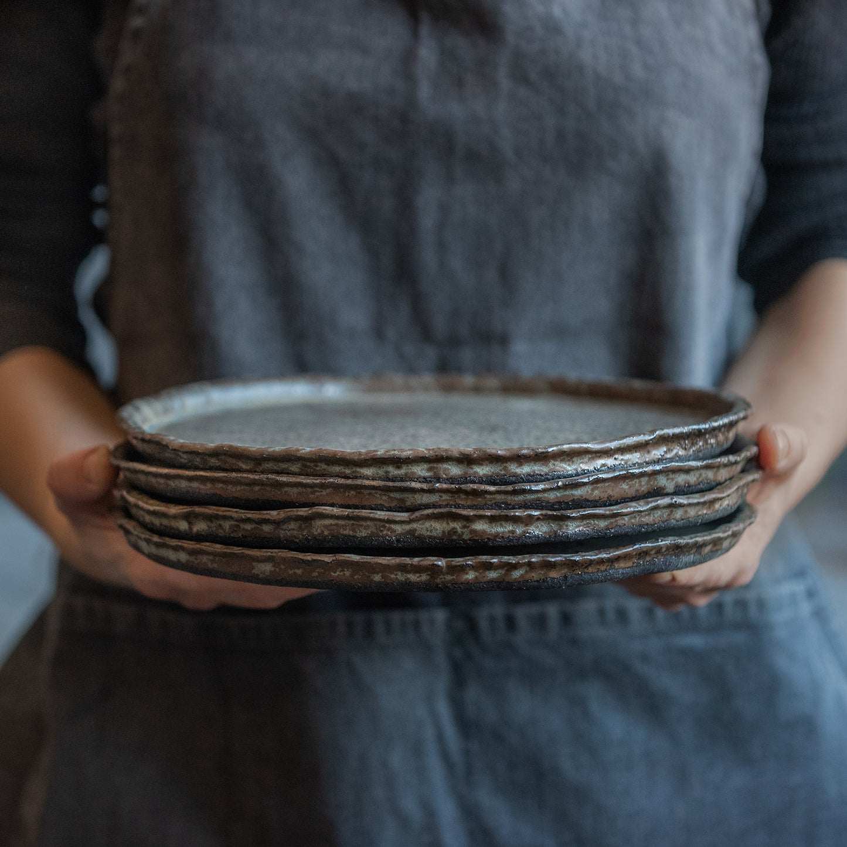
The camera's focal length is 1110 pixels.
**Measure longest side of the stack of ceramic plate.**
26.5 cm

